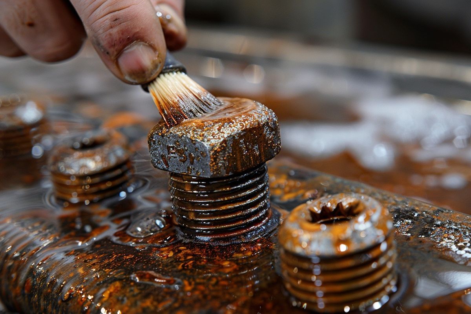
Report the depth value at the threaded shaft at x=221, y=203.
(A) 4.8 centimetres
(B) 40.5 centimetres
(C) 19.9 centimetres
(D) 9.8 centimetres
(C) 19.9 centimetres
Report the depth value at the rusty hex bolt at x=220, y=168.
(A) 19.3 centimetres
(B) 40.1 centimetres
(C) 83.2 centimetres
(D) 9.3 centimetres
(A) 19.3 centimetres
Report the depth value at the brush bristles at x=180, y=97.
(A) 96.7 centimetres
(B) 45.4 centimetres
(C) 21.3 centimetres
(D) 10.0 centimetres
(C) 21.3 centimetres
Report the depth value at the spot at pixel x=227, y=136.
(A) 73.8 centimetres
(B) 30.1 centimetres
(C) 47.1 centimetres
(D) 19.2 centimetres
(D) 19.2 centimetres
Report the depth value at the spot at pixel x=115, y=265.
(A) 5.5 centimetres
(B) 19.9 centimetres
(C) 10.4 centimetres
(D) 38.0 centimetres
(B) 19.9 centimetres
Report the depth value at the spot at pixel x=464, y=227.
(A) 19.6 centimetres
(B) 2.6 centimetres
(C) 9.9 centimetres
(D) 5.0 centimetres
(A) 19.6 centimetres
